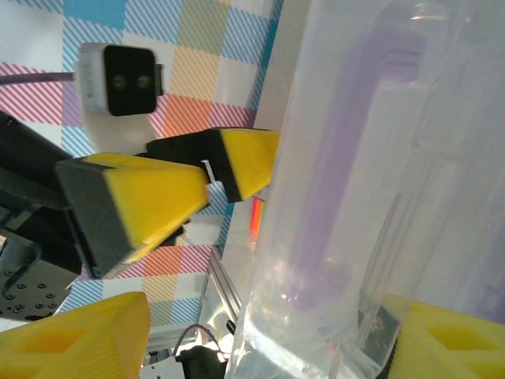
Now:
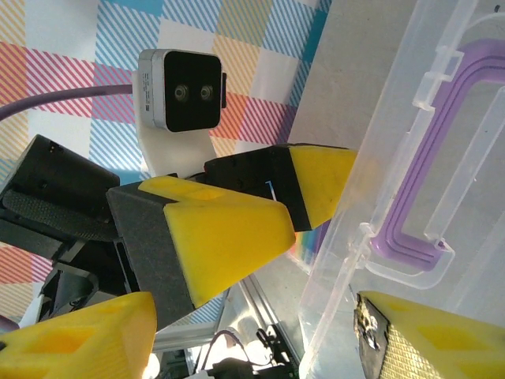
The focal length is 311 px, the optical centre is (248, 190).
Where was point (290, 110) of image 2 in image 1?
[253, 114]
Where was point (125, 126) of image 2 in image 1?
hidden
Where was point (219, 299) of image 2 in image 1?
[197, 299]
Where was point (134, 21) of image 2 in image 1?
[98, 35]
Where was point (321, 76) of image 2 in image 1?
[274, 81]
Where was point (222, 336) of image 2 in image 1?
[197, 331]
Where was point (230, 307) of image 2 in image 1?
[206, 305]
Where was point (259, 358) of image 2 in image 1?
[229, 349]
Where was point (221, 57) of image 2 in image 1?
[183, 66]
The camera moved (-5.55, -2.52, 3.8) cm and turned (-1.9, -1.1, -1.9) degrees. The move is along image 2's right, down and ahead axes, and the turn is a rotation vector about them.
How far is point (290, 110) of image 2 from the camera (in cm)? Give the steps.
Same point in image 1: (253, 114)
Lens distortion: small
Without the rotation = (253, 114) rotated by (1.9, 1.1, 1.9) degrees = (262, 103)
Parallax in x = 262 - 290 = -28 px
Pixels from centre = 262 - 248 = 14 px
Depth = (focal length * move right - pixels from centre * move ahead) / parallax = (311 * (-5.55) - 14 * 3.8) / (-28) = (-1726.05 - 53.2) / (-28) = -1779.25 / (-28) = 63.5 cm
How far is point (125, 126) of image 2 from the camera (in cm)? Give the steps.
Same point in image 1: hidden, so can't triangulate
Estimated depth ≈ 52.6 cm
